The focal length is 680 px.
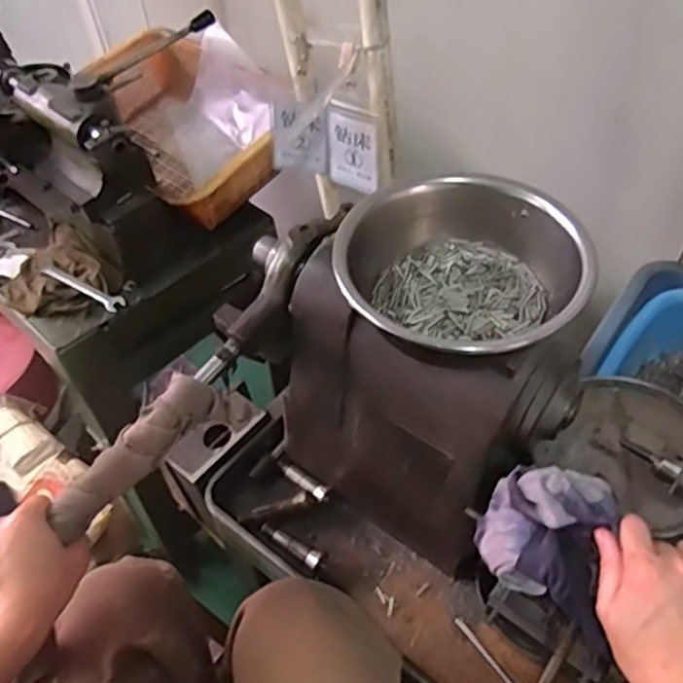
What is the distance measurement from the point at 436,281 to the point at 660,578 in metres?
0.259

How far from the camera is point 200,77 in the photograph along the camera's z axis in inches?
47.71

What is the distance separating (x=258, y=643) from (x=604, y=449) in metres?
0.322

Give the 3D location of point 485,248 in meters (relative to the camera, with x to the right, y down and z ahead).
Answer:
(0.121, -0.078, 0.568)

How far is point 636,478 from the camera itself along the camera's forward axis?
550 millimetres

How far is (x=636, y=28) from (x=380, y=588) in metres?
0.660

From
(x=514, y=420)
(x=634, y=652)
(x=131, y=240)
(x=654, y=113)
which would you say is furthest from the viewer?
(x=131, y=240)

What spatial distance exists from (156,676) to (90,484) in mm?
147

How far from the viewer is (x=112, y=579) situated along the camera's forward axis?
575 mm

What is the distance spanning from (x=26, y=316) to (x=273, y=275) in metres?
0.485

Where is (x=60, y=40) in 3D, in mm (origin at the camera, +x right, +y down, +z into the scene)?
(-801, -860, 1940)

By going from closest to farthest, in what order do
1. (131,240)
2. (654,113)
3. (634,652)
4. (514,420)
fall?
(634,652), (514,420), (654,113), (131,240)

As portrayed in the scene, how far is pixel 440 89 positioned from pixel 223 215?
37.1 centimetres

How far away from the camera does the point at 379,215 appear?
53.1cm

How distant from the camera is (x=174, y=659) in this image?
1.668 feet

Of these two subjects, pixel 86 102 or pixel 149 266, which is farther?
pixel 149 266

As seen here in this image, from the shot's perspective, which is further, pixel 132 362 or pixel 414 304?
pixel 132 362

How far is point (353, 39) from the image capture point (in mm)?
649

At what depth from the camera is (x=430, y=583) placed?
0.681 m

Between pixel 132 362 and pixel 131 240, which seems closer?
pixel 131 240

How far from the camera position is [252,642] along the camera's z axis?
0.518 m

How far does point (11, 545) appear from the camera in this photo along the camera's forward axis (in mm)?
468

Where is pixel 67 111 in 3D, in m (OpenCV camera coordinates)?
(-0.340, -0.285, 0.843)
